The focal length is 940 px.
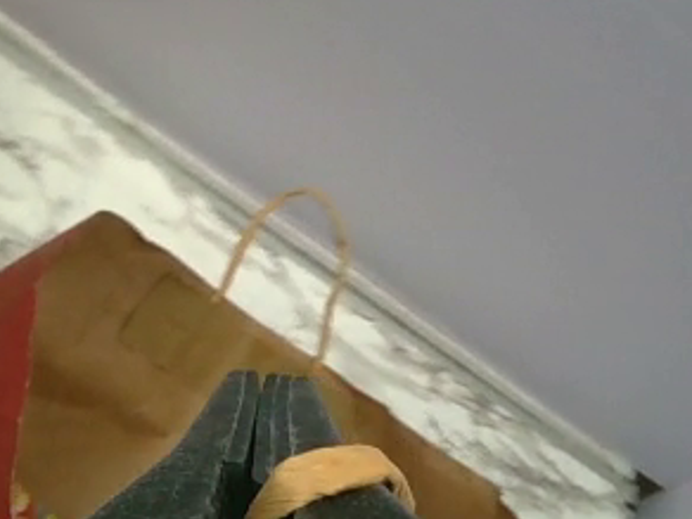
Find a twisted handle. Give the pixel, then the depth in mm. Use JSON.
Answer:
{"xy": [316, 484], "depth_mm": 95}

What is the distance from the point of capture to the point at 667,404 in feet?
2.476

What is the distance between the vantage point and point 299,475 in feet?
0.316

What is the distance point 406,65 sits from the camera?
639 millimetres

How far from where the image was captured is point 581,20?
0.587 metres

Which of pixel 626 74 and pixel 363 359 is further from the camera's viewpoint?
pixel 363 359

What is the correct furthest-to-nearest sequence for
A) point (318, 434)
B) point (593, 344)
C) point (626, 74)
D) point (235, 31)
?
point (593, 344) > point (235, 31) > point (626, 74) > point (318, 434)

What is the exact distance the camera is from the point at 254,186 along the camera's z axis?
73.9 centimetres

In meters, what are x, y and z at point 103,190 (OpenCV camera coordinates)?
(-0.172, -0.048, 0.655)

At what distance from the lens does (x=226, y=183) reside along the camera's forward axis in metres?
0.728

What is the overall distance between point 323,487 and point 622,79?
55.6 centimetres

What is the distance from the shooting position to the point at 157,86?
709 millimetres

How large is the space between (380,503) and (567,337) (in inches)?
26.58

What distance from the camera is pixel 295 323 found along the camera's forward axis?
0.681 meters

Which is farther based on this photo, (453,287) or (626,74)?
(453,287)

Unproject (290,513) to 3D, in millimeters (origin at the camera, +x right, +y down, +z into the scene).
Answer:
(-5, 24, 87)

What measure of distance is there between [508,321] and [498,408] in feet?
0.230

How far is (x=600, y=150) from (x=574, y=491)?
0.276 m
